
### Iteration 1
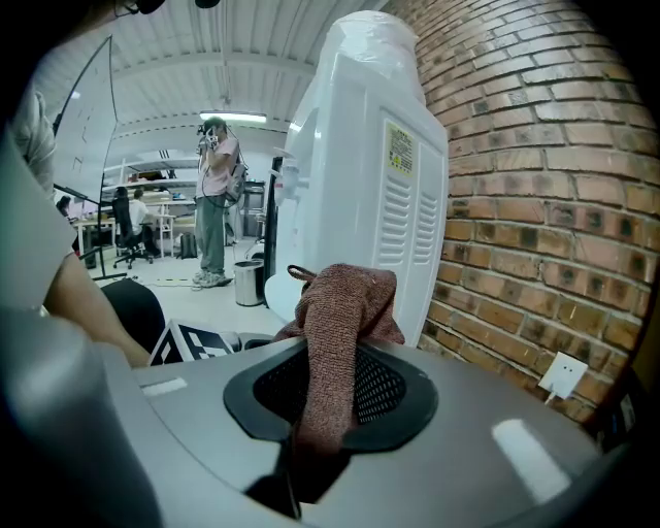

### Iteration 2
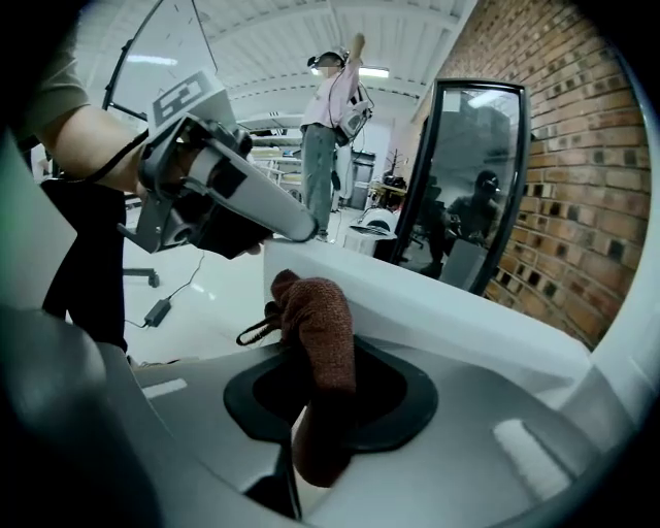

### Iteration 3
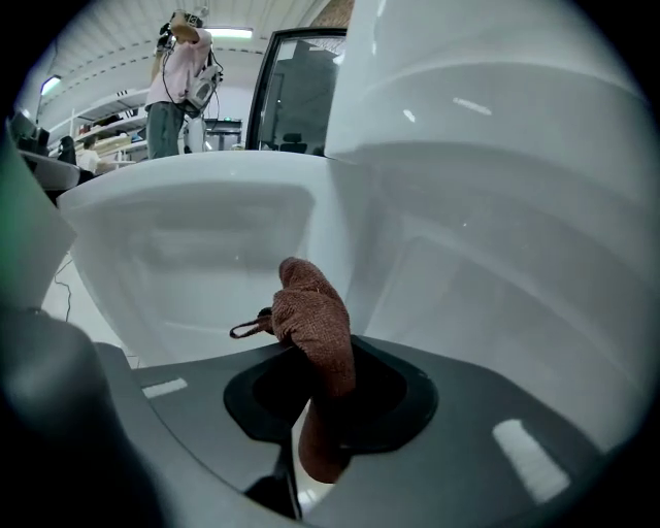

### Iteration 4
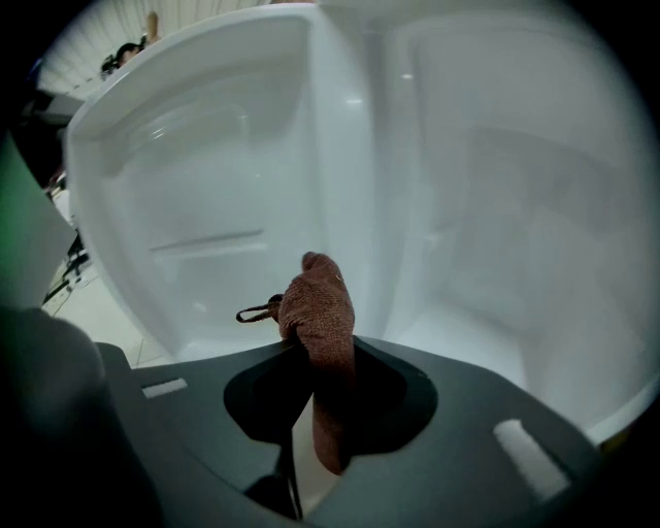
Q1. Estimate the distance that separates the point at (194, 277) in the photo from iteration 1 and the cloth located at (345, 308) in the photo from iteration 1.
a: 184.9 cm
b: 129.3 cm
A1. a

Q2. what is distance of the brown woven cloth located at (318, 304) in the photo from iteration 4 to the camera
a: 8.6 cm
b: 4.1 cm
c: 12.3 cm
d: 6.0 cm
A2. a

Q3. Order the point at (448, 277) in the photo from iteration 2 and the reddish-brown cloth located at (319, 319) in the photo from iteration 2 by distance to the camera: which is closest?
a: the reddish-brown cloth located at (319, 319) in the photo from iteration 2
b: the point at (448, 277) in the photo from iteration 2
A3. a

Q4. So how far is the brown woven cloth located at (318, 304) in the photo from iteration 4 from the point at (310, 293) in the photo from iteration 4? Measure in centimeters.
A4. 0.8 cm.

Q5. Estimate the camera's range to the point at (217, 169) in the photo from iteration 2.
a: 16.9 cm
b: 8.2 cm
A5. b

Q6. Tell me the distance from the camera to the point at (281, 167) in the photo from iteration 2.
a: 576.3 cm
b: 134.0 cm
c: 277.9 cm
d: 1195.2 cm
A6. c

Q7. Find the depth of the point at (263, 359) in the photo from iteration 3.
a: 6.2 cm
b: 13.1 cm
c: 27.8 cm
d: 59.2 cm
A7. a

